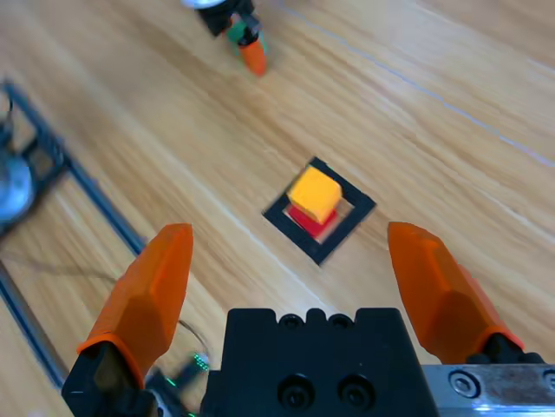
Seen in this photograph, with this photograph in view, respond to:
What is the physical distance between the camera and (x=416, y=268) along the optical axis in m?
0.122

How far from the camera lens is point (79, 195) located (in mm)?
522

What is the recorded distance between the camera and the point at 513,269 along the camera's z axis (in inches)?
14.09

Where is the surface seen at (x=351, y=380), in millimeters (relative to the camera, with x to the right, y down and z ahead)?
(15, 34, 69)

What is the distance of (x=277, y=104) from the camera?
48.0 cm

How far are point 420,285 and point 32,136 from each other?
67.7 cm

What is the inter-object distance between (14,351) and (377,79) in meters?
0.630

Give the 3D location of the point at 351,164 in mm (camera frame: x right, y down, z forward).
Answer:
(94, -65, 431)

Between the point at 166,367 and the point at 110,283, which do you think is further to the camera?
the point at 110,283

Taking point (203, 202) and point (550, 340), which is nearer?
point (550, 340)

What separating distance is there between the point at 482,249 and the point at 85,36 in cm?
72.3

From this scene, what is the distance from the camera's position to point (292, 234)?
0.426 metres

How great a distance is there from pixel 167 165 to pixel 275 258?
0.216m

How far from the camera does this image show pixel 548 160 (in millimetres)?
376

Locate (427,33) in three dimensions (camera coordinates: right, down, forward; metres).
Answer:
(0.202, -0.244, 0.452)

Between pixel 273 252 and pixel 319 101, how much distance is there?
8.48 inches

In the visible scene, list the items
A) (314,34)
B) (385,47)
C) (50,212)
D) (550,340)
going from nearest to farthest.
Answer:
(550,340)
(385,47)
(314,34)
(50,212)

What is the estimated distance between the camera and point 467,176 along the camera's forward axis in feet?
1.290

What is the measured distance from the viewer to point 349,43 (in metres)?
0.478

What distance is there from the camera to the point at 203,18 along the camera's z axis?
414 mm

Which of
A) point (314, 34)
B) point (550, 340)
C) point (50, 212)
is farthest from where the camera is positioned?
point (50, 212)

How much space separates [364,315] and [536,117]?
0.440 metres

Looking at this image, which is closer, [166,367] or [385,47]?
[166,367]
